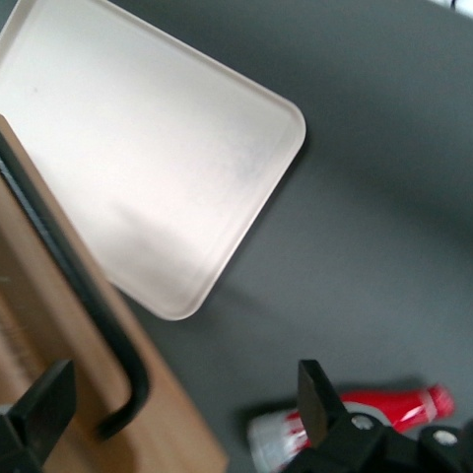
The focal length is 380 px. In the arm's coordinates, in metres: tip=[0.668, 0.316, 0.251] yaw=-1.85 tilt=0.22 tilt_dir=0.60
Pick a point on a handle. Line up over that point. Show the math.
Handle: at (137, 378)
Where the gripper would land: (241, 287)
Gap right in the picture ≈ -0.019 m
Gap up in the picture ≈ -0.004 m
Picture right, in the arm's axes = (cos(yaw), sin(yaw)) = (cos(-1.85), sin(-1.85)) = (-0.276, -0.961)
Picture up, in the arm's axes = (-sin(yaw), cos(yaw)) = (0.961, -0.276)
Move = gap right × picture right + gap up × picture up = -0.019 × (-0.276, -0.961) + (-0.004) × (0.961, -0.276) = (0.001, 0.019) m
New position = tip + move = (0.668, 0.316) + (0.001, 0.019) = (0.669, 0.335) m
Distance to move = √(0.001² + 0.019²) = 0.019 m
Lined up already (within 0.02 m)? 0.019 < 0.02, so yes
